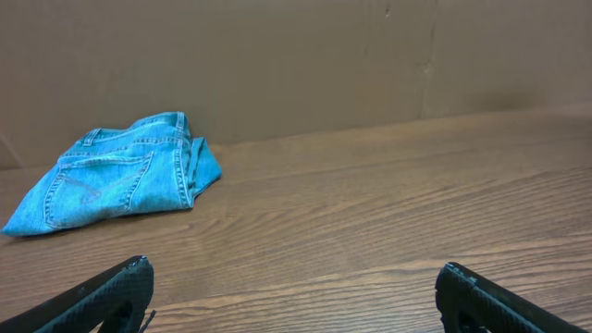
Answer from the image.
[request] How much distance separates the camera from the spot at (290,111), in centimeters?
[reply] About 60.1 cm
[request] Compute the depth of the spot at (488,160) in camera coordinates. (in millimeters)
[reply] About 489 mm
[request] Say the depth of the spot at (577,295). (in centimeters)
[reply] About 27.0 cm
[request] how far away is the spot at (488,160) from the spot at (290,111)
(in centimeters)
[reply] About 36.0 cm
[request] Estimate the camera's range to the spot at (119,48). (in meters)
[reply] About 0.498 m
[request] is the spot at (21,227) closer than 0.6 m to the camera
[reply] Yep
